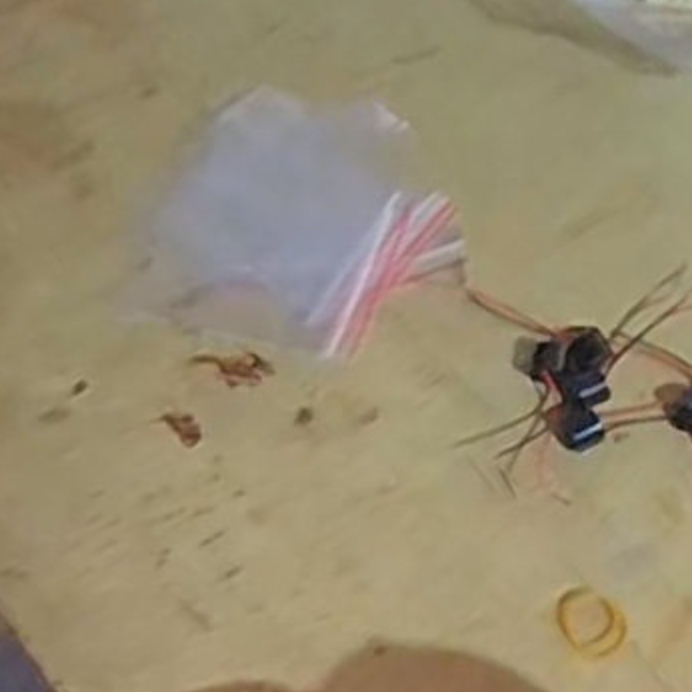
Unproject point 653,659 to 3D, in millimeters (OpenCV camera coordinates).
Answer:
(87, 89, 324)

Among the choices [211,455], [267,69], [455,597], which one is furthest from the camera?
[267,69]

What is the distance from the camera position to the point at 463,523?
34.6 cm

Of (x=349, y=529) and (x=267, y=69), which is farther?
(x=267, y=69)

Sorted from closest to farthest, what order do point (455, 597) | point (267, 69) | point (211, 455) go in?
point (455, 597), point (211, 455), point (267, 69)

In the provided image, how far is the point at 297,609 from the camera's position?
1.118 ft

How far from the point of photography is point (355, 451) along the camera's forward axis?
1.201 ft

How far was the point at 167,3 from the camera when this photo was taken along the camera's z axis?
1.545 feet

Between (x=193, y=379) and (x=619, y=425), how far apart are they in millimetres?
135

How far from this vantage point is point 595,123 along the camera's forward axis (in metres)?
0.421

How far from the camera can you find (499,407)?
36.7cm

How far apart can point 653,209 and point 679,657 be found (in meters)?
0.157

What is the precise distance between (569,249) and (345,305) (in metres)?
0.078

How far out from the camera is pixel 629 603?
331 mm

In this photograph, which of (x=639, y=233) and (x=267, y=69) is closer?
(x=639, y=233)

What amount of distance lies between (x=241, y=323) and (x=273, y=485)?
0.058 metres

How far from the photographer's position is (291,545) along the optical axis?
352mm

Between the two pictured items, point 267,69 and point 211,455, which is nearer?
point 211,455

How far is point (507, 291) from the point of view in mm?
391

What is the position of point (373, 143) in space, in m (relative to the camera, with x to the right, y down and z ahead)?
(0.010, -0.070, 0.418)

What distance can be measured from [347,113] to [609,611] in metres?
0.200

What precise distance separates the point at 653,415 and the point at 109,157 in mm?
217

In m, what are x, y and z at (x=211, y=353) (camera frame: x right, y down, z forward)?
(-0.043, 0.003, 0.387)
